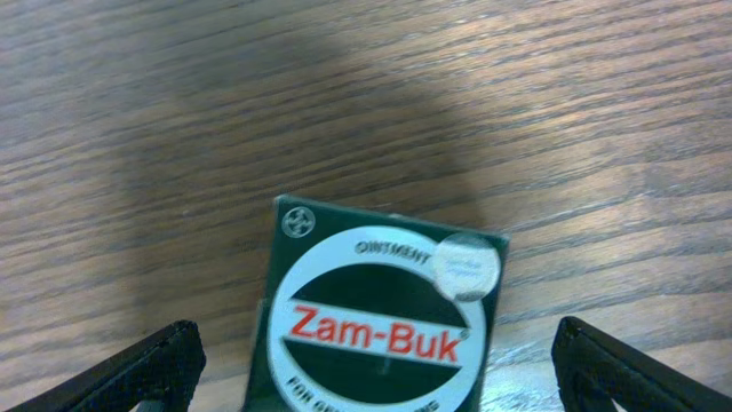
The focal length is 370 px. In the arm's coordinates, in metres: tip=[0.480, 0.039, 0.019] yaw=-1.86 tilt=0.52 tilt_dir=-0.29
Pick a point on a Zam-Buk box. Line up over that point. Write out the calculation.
Zam-Buk box: at (374, 325)
Where the gripper would land: (365, 338)
Offset right in the picture ~ 0.002 m
Offset up in the picture ~ 0.004 m
Picture right, in the arm's axes = (cos(yaw), sin(yaw)) = (cos(-1.86), sin(-1.86)) = (-0.285, -0.958)
Picture up, in the arm's axes = (-sin(yaw), cos(yaw)) = (0.958, -0.285)
Move = offset right * picture right + offset up * picture up = 0.002 * (-0.285, -0.958) + 0.004 * (0.958, -0.285) = (0.003, -0.003) m
Target = tip + move = (0.480, 0.039) + (0.003, -0.003) = (0.483, 0.036) m
Length of the move = sqrt(0.003**2 + (-0.003)**2) = 0.004 m
Lined up already (within 0.02 m)? 0.004 < 0.02, so yes
